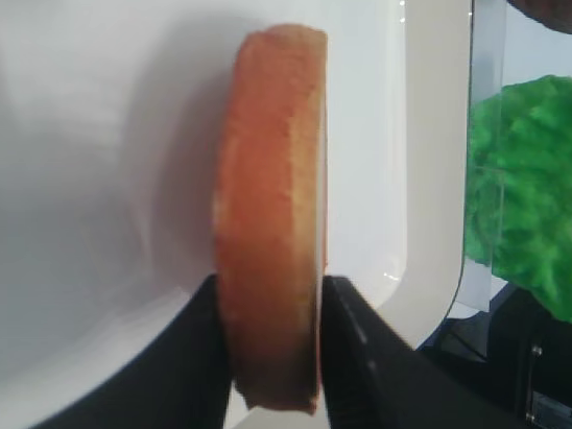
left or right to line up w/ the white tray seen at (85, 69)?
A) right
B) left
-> B
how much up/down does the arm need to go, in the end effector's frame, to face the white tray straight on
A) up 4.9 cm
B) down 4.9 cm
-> A
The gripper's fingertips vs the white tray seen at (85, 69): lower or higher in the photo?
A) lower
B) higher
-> A
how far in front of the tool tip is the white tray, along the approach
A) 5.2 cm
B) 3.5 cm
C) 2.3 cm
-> C
